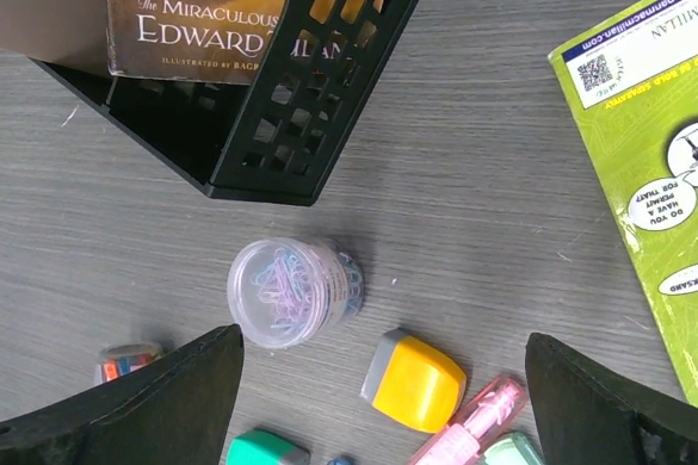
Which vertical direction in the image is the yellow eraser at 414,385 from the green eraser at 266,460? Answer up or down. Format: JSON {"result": "up"}
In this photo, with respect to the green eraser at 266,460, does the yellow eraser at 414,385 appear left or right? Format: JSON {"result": "right"}
